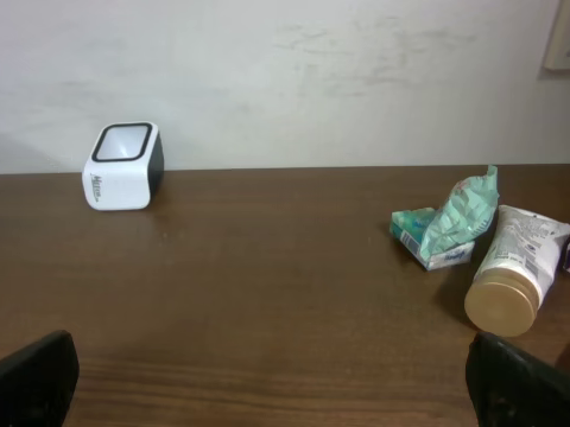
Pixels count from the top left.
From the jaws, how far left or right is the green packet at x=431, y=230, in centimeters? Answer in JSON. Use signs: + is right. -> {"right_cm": 15.5}
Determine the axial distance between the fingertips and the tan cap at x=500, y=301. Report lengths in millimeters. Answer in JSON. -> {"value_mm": 168}
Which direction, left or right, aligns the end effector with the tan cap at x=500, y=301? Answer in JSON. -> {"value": "right"}
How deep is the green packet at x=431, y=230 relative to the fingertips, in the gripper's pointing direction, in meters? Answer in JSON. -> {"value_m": 0.254}
